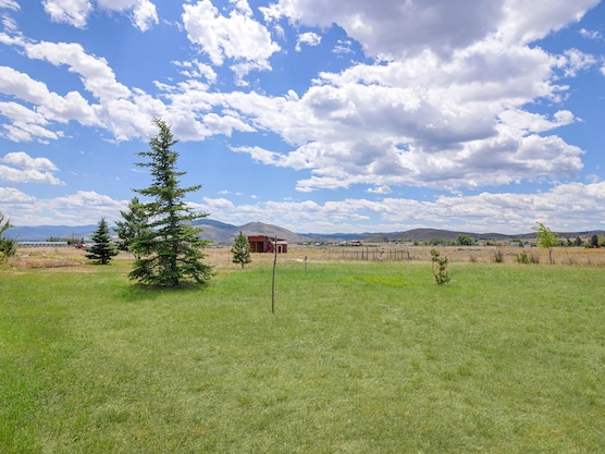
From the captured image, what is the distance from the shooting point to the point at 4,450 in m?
4.86

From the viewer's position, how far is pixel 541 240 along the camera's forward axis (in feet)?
147

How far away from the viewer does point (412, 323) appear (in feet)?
41.0

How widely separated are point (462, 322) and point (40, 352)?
40.2 feet

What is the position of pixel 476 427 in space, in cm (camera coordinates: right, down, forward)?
(279, 322, 593)

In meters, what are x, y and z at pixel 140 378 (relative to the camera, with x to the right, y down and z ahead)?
(-3.27, 3.07, 7.54)

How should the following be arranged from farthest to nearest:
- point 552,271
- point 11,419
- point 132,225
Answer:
point 132,225 > point 552,271 > point 11,419

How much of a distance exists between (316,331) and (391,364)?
10.5 feet

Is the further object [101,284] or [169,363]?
[101,284]

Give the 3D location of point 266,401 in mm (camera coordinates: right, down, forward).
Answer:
(-657, 3137, 6674)

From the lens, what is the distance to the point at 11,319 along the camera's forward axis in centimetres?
1150

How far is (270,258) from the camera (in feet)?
150

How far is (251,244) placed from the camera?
62.3m

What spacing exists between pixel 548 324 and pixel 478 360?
5.21m

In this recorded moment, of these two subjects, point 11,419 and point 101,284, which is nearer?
point 11,419

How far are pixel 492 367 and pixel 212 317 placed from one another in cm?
880

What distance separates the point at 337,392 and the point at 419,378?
6.42 ft

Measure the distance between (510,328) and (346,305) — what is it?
598 centimetres

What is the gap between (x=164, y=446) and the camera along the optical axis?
5.20m

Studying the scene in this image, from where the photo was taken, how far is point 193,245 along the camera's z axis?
20455 millimetres

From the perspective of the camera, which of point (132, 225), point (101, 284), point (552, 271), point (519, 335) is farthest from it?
point (132, 225)

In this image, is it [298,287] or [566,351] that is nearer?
[566,351]

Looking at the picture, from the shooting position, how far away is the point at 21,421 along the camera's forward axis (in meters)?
5.59
